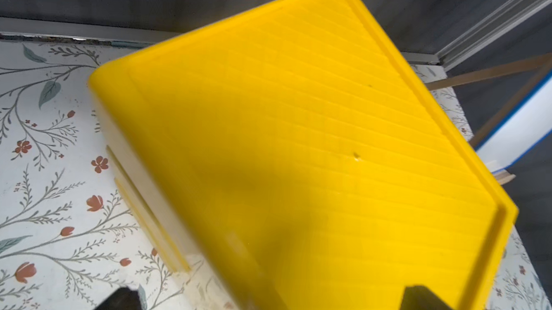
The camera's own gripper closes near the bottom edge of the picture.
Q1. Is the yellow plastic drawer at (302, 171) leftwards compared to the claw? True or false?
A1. false

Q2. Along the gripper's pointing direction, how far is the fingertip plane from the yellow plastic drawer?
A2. 0.053 meters

